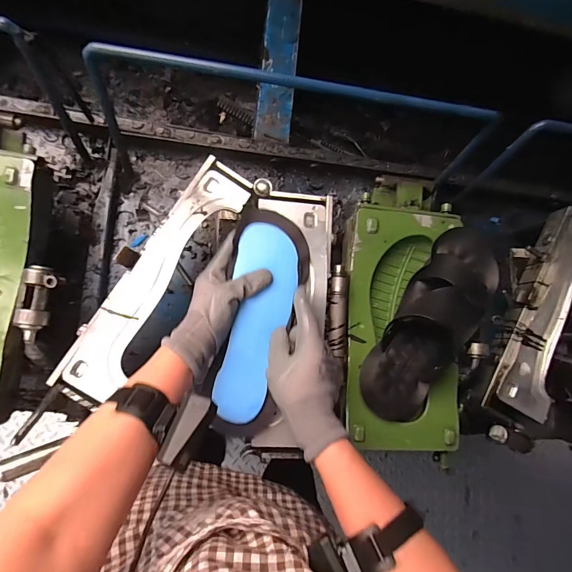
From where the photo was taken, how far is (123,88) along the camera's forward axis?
4.362ft

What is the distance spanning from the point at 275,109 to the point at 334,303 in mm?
528

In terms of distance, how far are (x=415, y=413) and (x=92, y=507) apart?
407 mm

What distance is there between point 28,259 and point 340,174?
0.542 m

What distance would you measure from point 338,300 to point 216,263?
17.6 cm

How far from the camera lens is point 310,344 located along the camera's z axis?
0.420m

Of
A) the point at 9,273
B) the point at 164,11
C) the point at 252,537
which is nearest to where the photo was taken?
the point at 252,537

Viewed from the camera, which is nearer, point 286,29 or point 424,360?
point 424,360

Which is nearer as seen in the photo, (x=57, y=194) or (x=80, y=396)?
(x=80, y=396)

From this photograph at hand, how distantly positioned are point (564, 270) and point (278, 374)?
0.521 metres

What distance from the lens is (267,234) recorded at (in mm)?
489

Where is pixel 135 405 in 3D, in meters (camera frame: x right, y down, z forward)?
(-0.145, 0.115, 0.348)

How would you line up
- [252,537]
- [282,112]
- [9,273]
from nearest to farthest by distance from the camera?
[252,537] → [9,273] → [282,112]

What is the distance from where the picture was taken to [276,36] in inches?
33.13

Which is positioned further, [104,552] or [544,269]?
[544,269]

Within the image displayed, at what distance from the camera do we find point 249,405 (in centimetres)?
46.1

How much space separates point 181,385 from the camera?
0.394 metres

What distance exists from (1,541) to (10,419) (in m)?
0.294

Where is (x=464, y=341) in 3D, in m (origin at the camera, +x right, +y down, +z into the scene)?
(0.264, 0.082, 0.534)

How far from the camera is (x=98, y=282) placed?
60.6 cm

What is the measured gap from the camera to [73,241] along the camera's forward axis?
0.621 metres

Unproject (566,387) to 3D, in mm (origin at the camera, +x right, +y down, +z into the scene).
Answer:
(569, 206, 734)

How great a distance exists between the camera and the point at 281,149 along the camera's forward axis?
698 millimetres
